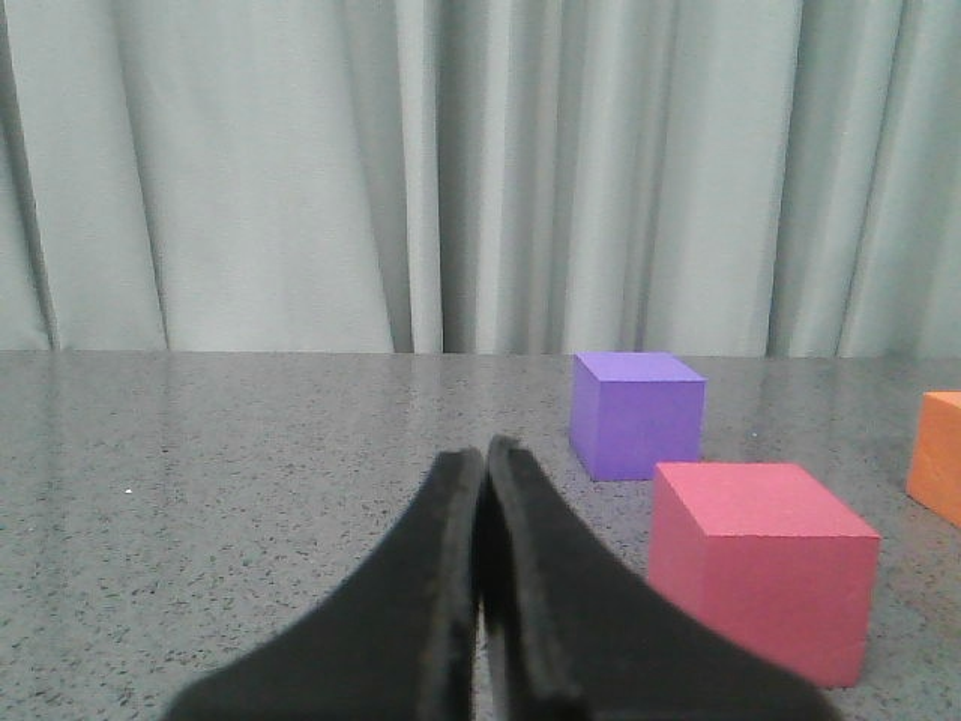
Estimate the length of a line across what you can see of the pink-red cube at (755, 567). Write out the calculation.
True span ≈ 8.0 cm
Opposite edges: (650, 553), (873, 584)
Span in pixels = √((873 − 650)² + (584 − 553)²) = 225 px
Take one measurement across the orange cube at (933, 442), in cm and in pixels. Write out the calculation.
True span ≈ 6.4 cm
Opposite edges: (933, 392), (933, 511)
Span in pixels = 511 − 392 = 119 px
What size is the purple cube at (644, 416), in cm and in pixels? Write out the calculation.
True span ≈ 8.0 cm
Opposite edges: (571, 416), (701, 416)
Span in pixels = 701 − 571 = 130 px
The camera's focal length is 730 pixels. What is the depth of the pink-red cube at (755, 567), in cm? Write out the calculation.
Depth = focal length × true span ÷ span in pixels = 730 × 8.0 ÷ 225 = 26.0 cm
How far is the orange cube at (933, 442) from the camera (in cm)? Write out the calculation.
Depth = focal length × true span ÷ span in pixels = 730 × 6.4 ÷ 119 = 39.3 cm
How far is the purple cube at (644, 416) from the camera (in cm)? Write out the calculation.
Depth = focal length × true span ÷ span in pixels = 730 × 8.0 ÷ 130 = 44.9 cm
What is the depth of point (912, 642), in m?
0.286
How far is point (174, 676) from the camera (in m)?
0.256
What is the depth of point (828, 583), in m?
0.249
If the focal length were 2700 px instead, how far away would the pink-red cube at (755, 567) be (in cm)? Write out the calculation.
Depth = focal length × true span ÷ span in pixels = 2700 × 8.0 ÷ 225 = 96.0 cm
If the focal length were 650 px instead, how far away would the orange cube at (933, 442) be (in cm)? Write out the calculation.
Depth = focal length × true span ÷ span in pixels = 650 × 6.4 ÷ 119 = 35.0 cm
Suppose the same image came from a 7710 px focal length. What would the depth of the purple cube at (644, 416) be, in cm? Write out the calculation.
Depth = focal length × true span ÷ span in pixels = 7710 × 8.0 ÷ 130 = 474.5 cm
